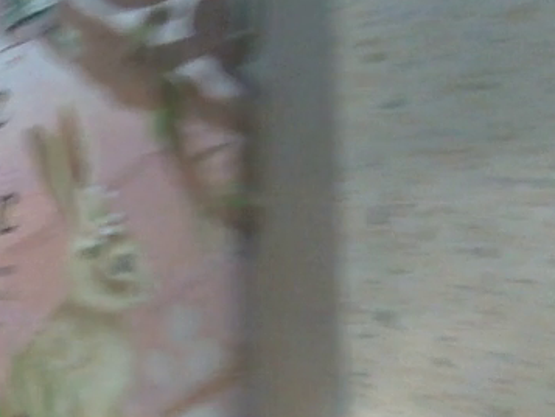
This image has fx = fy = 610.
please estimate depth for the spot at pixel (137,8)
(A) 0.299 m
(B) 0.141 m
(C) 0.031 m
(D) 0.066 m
B

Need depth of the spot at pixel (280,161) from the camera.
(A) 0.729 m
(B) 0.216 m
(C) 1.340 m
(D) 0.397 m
B

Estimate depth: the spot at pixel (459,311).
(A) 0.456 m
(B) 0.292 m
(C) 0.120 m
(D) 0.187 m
D

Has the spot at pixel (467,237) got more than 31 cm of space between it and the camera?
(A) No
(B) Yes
A

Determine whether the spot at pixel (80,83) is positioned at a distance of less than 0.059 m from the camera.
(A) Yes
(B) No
B

